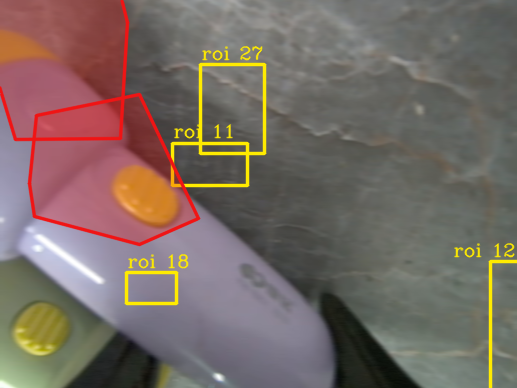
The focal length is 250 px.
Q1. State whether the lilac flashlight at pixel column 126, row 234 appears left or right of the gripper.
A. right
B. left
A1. B

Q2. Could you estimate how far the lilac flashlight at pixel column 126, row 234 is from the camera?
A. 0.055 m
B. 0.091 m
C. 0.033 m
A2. A

